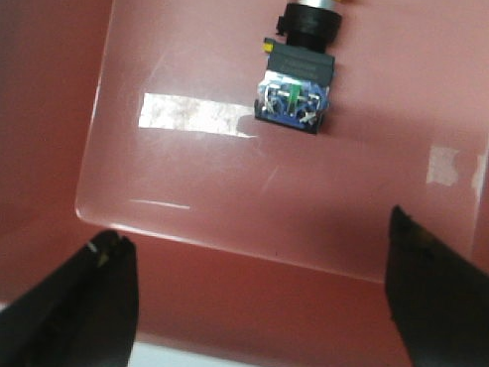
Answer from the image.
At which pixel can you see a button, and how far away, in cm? (302, 52), 24 cm
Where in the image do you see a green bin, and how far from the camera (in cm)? Not in this picture
